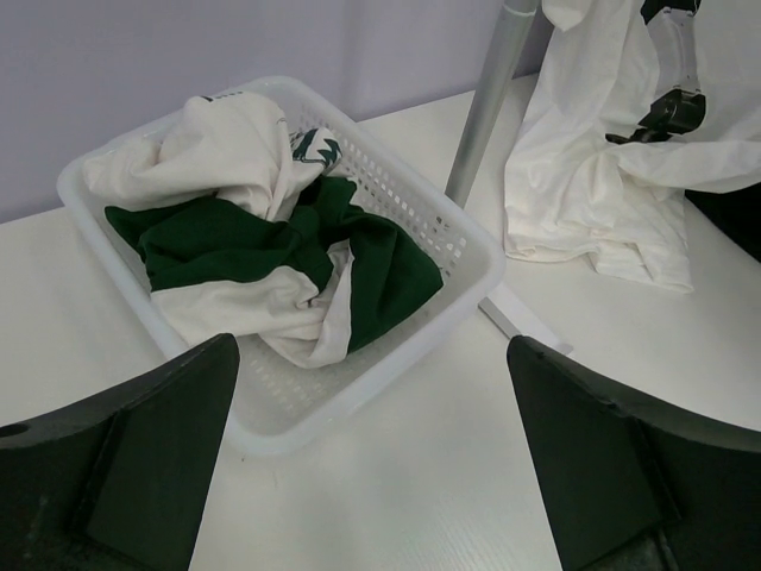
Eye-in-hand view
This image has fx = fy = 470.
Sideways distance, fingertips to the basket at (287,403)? Left: 3.3 inches.
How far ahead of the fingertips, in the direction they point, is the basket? 4.2 inches.
